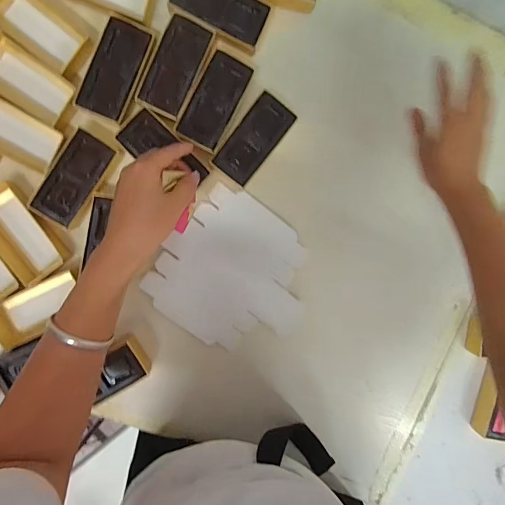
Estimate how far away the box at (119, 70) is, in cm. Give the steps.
Edges: (135, 24), (96, 114)
True size: about 11.9 cm
Size in the image = sqrt((135 - 96)^2 + (114 - 24)^2) = 98 px
Focal length: about 360 px
Depth = focal length * true size / size in the image = 360 * 11.9 / 98 = 43.7 cm
